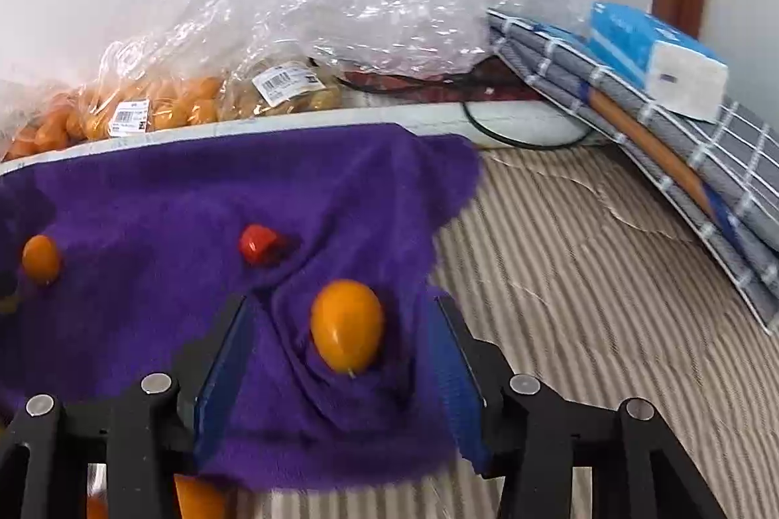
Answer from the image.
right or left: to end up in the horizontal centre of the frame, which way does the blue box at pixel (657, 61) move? left
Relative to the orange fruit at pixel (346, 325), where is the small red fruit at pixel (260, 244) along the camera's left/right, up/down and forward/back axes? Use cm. left by 4.6, up by 2.8, forward by 5.2
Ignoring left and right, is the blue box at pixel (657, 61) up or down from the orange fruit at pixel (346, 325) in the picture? up
